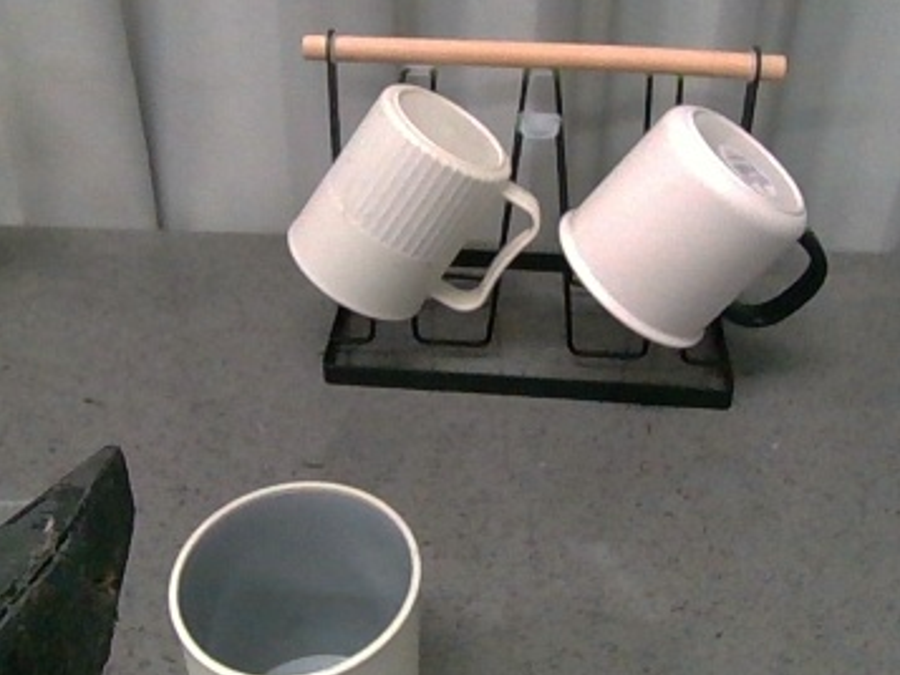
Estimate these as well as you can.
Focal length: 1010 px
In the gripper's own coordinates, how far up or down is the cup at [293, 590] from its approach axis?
down by 239mm
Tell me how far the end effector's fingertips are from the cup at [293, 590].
314mm
